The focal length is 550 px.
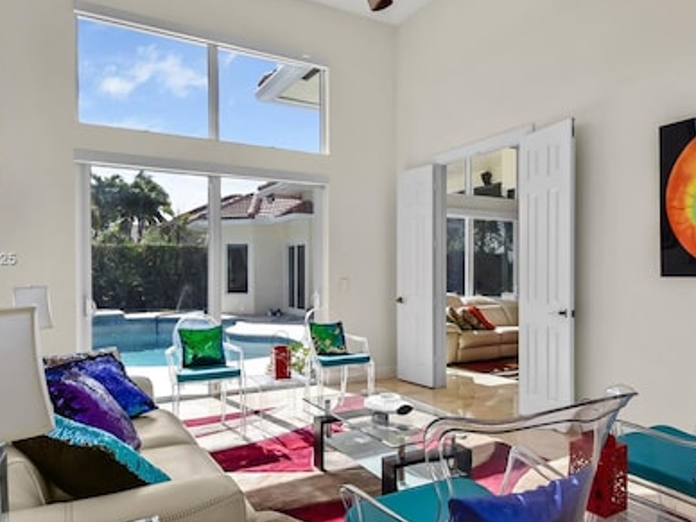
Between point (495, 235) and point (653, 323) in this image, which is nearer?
point (653, 323)

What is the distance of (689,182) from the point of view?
3.38 meters

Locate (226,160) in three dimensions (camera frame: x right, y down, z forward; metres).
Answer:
(-1.17, -0.98, 5.38)

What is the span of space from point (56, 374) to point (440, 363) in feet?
12.9

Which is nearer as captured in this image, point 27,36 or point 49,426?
point 49,426

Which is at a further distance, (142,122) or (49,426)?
(142,122)

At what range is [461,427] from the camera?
134 cm

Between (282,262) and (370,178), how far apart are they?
1357 mm

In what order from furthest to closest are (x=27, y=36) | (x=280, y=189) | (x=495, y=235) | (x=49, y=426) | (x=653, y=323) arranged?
(x=495, y=235) > (x=280, y=189) > (x=27, y=36) > (x=653, y=323) > (x=49, y=426)

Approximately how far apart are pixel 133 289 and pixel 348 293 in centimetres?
218

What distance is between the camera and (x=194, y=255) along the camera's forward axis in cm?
531

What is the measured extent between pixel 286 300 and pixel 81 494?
14.5 feet

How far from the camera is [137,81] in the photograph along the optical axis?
5.03m

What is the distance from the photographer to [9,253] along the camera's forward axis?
14.5ft

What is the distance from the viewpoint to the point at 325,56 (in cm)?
588

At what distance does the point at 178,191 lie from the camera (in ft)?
17.2

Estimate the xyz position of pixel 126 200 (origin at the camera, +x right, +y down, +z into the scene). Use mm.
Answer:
(-1992, -550, 5005)

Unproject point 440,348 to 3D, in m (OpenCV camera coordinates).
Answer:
(0.95, 0.90, 5.60)

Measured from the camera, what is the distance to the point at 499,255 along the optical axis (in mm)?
8702

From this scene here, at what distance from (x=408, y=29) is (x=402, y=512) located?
5.57m

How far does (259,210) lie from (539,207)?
2.79m

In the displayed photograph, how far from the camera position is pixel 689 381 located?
11.2ft

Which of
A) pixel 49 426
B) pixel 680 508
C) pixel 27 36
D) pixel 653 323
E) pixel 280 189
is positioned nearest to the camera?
pixel 49 426
